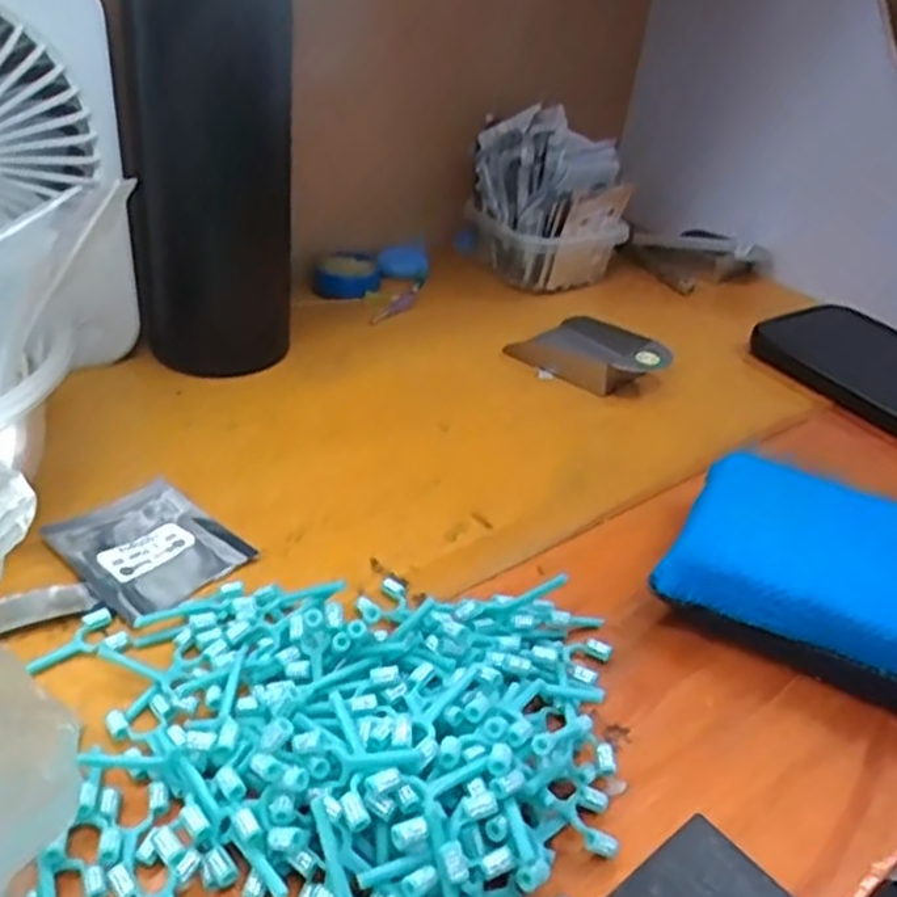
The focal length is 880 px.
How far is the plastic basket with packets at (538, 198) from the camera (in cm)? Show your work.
Edge pixels: (548, 105), (548, 292)
True span ≈ 10.7 cm
Span in pixels = 292 − 105 = 187 px
Distance = focal length × true span / span in pixels = 880 × 10.7 / 187 = 50.4 cm
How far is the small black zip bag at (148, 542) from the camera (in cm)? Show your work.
Edge pixels: (41, 530), (257, 555)
True span ≈ 7.4 cm
Span in pixels = √((257 − 41)² + (555 − 530)²) = 217 px
Distance = focal length × true span / span in pixels = 880 × 7.4 / 217 = 30.0 cm
